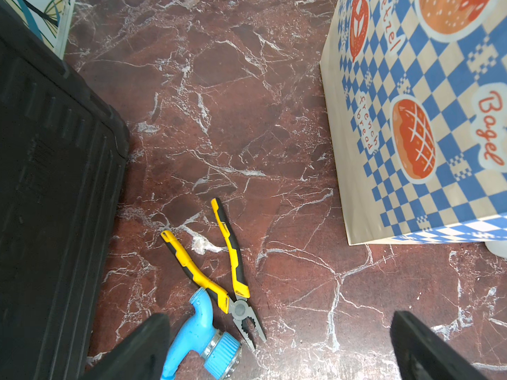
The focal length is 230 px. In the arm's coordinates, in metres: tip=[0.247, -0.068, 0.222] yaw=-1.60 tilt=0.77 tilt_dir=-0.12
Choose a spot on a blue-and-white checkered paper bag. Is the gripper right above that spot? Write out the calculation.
Blue-and-white checkered paper bag: pixel (488, 107)
Where the gripper would land: (265, 284)
Error right in the picture: about 0.090 m
Error up in the picture: about 0.082 m
Picture right, in the arm's axes = (cos(yaw), sin(yaw)) = (cos(-1.60), sin(-1.60)) = (-0.029, -1.000)
Picture up, in the arm's axes = (-sin(yaw), cos(yaw)) = (1.000, -0.029)
Move = error right * picture right + error up * picture up = 0.090 * (-0.029, -1.000) + 0.082 * (1.000, -0.029) = (0.079, -0.092) m
Goal = tip + move = (0.247, -0.068) + (0.079, -0.092) = (0.326, -0.160) m
Length of the move = sqrt(0.079^2 + (-0.092)^2) = 0.121 m
Lined up (within 0.02 m)? 0.121 >= 0.02, so no
